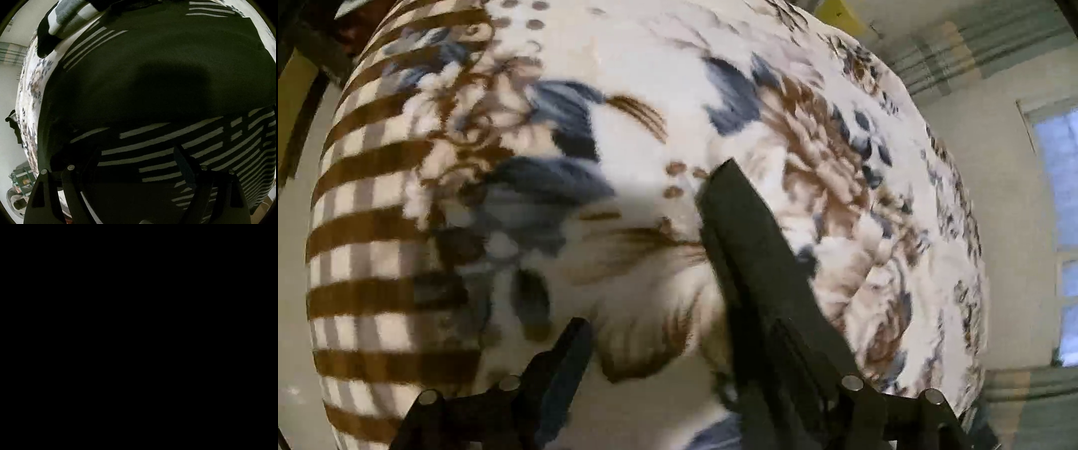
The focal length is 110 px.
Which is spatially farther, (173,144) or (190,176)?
(173,144)

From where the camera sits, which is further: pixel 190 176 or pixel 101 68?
pixel 101 68

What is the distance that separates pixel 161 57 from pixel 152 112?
72mm

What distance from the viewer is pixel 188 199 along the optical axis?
12.8 cm

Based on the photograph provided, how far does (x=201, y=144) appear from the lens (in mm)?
123

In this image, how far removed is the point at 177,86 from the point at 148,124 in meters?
0.062

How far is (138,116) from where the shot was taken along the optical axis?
13.9cm

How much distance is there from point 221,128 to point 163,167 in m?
0.101

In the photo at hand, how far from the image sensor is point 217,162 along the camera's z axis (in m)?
0.115

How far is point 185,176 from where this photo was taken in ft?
0.263

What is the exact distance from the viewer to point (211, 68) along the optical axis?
105 millimetres

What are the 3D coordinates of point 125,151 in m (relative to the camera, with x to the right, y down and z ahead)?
(-0.016, 0.050, 0.149)

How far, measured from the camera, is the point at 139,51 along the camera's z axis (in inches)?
4.84

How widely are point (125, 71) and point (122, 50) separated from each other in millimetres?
36

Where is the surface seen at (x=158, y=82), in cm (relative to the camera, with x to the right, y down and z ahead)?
(2.7, -4.2, 12.4)

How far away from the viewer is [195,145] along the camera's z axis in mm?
125

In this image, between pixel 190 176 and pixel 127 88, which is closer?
pixel 190 176

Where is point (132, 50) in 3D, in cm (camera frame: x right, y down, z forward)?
(-0.6, -9.2, 12.5)

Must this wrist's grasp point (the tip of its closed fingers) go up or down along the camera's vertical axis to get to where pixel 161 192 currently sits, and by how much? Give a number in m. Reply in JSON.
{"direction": "down", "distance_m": 0.085}

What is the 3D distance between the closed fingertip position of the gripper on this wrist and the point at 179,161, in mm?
54

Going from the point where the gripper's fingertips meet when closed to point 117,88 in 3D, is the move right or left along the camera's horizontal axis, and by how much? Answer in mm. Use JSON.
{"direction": "left", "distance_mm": 27}

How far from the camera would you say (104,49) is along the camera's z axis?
13.5 centimetres

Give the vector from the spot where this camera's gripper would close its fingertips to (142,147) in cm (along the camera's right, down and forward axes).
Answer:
(0.7, 0.5, 1.3)

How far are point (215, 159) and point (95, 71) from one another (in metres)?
0.222

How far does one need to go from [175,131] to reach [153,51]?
0.364ft
